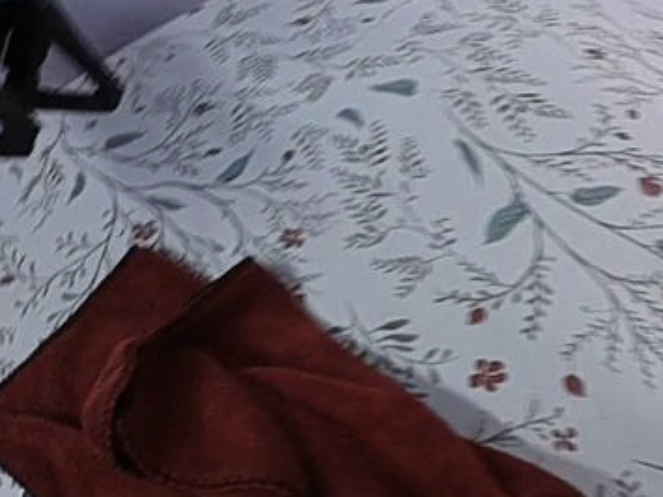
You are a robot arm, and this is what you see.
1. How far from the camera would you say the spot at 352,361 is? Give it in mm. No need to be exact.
275mm.
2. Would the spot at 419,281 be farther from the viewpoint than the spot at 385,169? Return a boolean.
False
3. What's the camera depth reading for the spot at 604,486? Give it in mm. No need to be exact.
232mm.
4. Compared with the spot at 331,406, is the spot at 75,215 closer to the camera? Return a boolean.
False
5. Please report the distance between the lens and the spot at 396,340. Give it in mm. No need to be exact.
292mm.
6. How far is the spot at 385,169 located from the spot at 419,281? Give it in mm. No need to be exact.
80mm.
